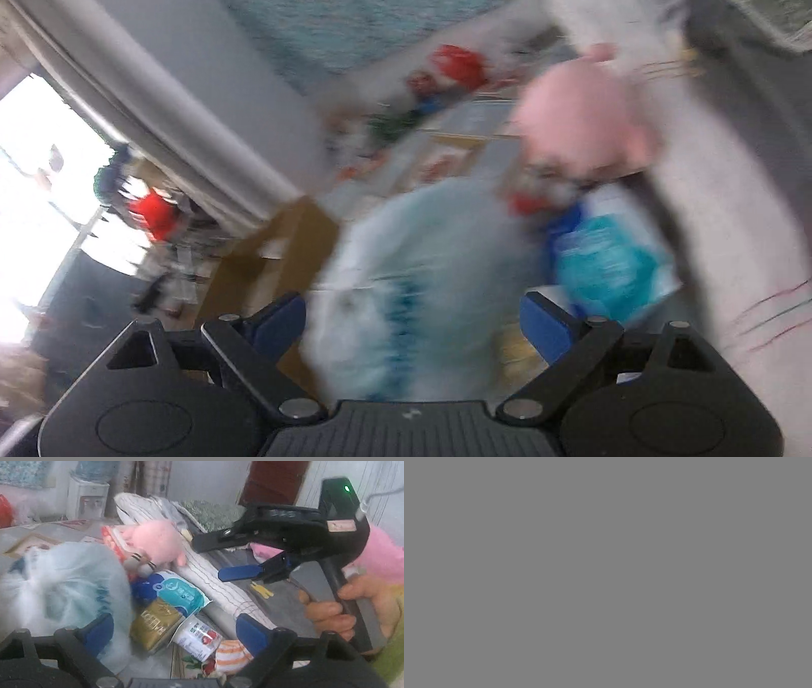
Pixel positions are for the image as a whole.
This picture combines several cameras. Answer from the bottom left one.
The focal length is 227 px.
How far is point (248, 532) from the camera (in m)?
0.189
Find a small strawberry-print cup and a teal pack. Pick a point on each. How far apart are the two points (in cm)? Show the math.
Small strawberry-print cup: pixel (197, 636), depth ≈ 32.8 cm
Teal pack: pixel (178, 593), depth ≈ 37.8 cm
Difference across the image ≈ 6.4 cm
Depth difference = 37.8 - 32.8 = 5.0 cm
Distance = sqrt(difference across the image^2 + depth difference^2) = sqrt(6.4^2 + 5.0^2) = 8.1 cm
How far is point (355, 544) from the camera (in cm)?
16.6
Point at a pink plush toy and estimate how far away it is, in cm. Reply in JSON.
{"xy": [160, 542], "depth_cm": 42.0}
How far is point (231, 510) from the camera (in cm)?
80.8
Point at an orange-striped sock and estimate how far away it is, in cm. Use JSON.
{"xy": [233, 652], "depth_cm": 30.0}
